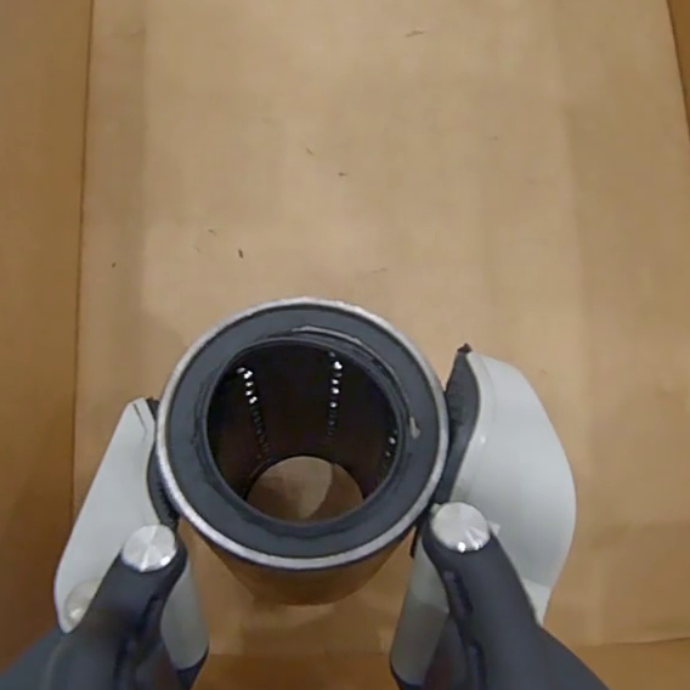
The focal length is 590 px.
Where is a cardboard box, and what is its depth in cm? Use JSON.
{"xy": [661, 105], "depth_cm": 19.1}
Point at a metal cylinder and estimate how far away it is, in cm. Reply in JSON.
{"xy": [299, 422], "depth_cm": 14.3}
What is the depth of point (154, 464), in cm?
10.5
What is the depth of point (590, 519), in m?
0.174
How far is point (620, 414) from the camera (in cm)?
17.7
